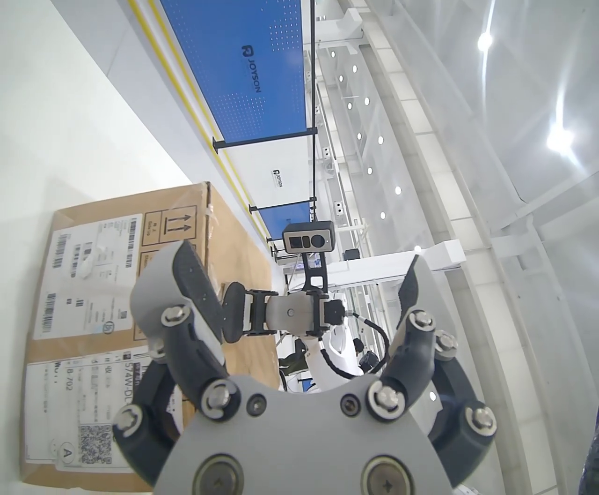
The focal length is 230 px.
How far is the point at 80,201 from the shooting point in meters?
0.241

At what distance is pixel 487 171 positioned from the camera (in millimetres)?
4500

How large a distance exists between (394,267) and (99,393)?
19.588ft

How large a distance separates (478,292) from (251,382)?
596.5 centimetres

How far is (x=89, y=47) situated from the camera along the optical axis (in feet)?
2.958

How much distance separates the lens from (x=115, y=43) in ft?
3.523

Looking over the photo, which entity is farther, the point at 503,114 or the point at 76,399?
the point at 503,114

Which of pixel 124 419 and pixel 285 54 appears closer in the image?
pixel 124 419

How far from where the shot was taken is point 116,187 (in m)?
0.296

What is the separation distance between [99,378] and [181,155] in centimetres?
195.0

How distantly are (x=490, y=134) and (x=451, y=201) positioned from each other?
4.974 feet

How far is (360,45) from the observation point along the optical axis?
661.8cm

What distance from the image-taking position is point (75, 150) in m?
0.240

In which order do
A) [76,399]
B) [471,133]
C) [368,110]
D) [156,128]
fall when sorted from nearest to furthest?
[76,399] < [156,128] < [471,133] < [368,110]

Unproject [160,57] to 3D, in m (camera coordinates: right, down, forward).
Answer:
(-1.045, -1.367, 1.507)

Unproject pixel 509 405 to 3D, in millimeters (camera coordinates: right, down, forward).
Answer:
(4133, 3204, 4109)

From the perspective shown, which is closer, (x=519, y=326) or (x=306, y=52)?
(x=306, y=52)

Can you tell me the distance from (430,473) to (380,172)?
25.433 feet

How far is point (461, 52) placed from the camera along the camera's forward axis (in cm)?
425.7

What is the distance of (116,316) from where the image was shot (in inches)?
6.87

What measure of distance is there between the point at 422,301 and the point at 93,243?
10.75 inches

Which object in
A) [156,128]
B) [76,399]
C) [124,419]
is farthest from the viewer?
[156,128]

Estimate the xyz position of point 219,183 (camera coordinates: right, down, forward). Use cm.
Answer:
(-97.8, -74.4, 255.1)
